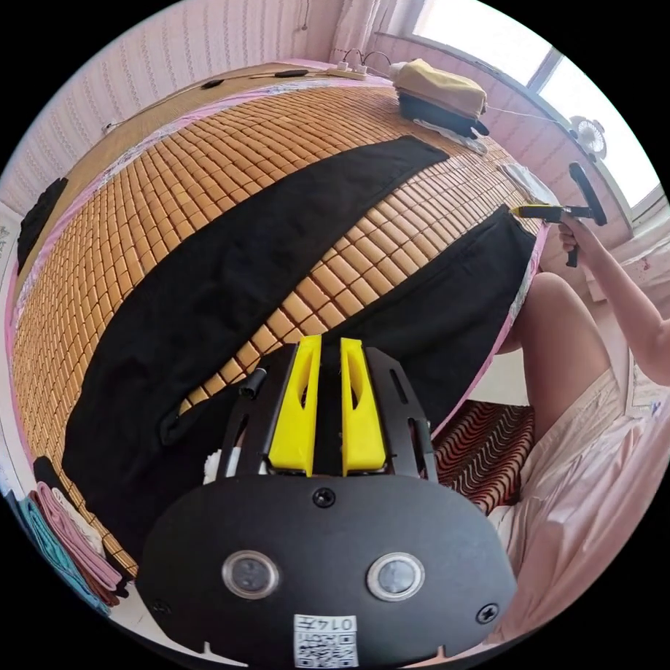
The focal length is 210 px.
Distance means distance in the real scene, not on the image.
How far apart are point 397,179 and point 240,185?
0.271 metres

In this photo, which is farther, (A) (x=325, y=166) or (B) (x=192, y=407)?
(A) (x=325, y=166)

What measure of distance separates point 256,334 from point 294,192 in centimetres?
22.3

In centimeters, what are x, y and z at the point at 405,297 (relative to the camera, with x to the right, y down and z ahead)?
(9.1, -4.8, 25.2)

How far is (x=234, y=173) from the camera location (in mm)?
271

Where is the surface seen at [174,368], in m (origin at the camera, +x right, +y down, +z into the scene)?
(-0.181, 0.038, 0.187)

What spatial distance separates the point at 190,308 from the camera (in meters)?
0.206

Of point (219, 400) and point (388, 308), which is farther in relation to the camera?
point (388, 308)

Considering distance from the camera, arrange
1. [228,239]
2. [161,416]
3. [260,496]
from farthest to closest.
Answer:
[228,239], [161,416], [260,496]

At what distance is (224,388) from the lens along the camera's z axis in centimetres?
19.8

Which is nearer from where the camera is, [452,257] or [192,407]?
[192,407]

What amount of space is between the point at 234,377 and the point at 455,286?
1.037ft

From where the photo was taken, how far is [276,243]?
240 mm

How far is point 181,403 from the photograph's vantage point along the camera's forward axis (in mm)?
187

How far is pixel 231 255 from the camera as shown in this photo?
22.8 cm

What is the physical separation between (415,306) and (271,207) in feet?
0.802

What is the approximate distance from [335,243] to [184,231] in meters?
0.232

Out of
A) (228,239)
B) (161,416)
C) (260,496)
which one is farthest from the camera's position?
(228,239)

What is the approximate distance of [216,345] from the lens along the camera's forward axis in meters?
0.201

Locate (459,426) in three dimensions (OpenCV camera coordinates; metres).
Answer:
(0.306, 0.223, 0.419)

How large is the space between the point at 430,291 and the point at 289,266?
188mm

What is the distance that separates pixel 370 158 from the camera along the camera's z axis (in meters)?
0.301

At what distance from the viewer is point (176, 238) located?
9.12 inches
